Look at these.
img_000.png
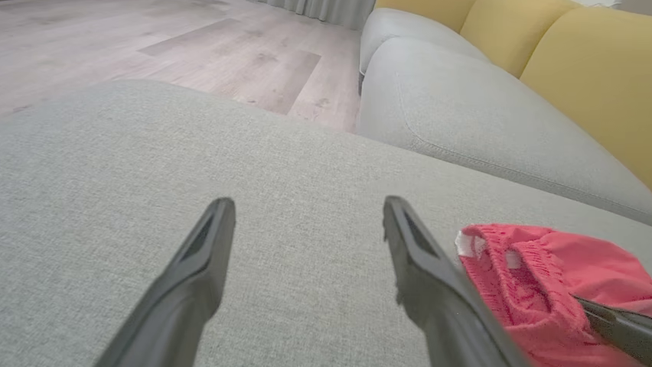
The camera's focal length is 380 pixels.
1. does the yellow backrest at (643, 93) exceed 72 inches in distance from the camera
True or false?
false
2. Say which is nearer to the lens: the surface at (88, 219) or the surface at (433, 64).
surface at (88, 219)
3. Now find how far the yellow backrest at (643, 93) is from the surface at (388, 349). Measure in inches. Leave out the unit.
41.9
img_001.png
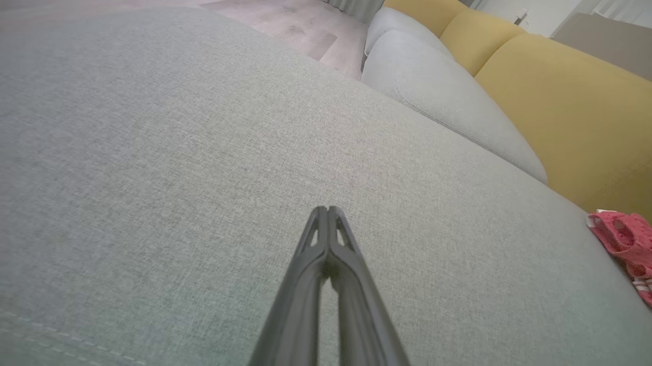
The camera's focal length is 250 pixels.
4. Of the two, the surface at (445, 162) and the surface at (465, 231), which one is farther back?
surface at (445, 162)
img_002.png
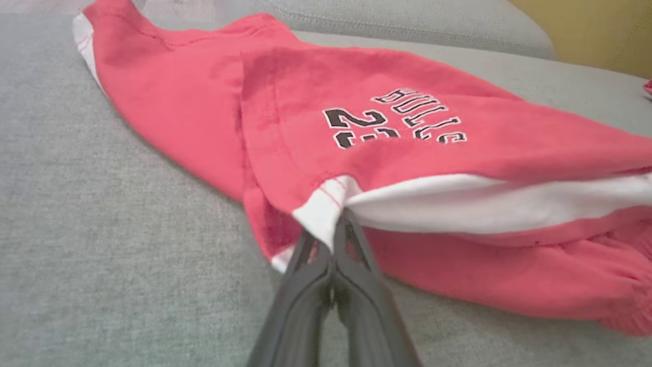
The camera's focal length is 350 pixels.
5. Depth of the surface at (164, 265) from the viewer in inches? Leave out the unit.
4.8
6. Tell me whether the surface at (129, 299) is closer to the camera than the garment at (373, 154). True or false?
true
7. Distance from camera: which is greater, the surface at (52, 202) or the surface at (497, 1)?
surface at (497, 1)
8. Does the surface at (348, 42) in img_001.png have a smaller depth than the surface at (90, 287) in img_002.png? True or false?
false
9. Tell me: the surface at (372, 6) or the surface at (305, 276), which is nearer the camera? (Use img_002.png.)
surface at (305, 276)
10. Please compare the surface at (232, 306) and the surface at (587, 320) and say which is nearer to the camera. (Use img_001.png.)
surface at (232, 306)
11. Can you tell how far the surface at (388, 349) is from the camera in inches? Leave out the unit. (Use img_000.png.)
8.8
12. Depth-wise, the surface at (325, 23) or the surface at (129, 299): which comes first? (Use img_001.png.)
surface at (129, 299)
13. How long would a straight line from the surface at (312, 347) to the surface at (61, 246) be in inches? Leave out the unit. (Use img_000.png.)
6.5
